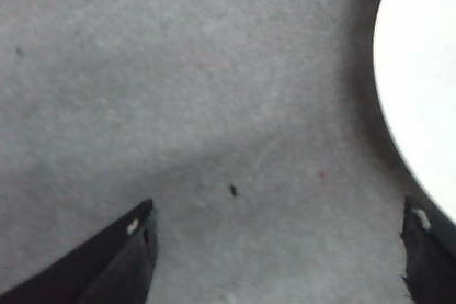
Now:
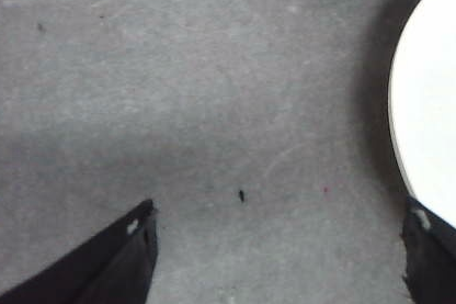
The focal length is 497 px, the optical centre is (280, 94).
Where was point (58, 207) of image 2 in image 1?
[50, 223]
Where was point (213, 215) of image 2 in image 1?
[205, 214]
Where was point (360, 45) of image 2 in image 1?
[343, 22]
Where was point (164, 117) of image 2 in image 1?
[147, 122]
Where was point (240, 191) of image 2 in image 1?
[231, 186]
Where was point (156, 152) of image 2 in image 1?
[141, 157]
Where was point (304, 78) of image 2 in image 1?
[287, 64]
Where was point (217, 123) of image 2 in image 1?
[201, 121]
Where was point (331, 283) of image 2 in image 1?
[337, 271]
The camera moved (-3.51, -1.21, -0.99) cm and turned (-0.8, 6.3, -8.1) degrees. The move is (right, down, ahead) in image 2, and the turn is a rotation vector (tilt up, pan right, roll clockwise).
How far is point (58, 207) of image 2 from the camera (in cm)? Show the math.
Match in image 1: (50, 223)
Lens distortion: small
Corrected for the turn = (50, 223) rotated by (0.8, -6.3, 8.1) degrees = (-36, 184)
Parallax in x = -36 - 58 = -94 px
Pixels from centre = -36 - 280 = -316 px
Depth = (focal length * move right - pixels from centre * move ahead) / parallax = (497 * (-3.51) - (-316) * (-0.99)) / (-94) = (-1744.47 - 312.84) / (-94) = -2057.31 / (-94) = 21.9 cm
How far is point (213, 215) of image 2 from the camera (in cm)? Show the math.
Match in image 1: (205, 214)
Lens distortion: small
Corrected for the turn = (205, 214) rotated by (0.8, -6.3, 8.1) degrees = (132, 194)
Parallax in x = 132 - 213 = -81 px
Pixels from centre = 132 - 280 = -148 px
Depth = (focal length * move right - pixels from centre * move ahead) / parallax = (497 * (-3.51) - (-148) * (-0.99)) / (-81) = (-1744.47 - 146.52) / (-81) = -1890.99 / (-81) = 23.3 cm
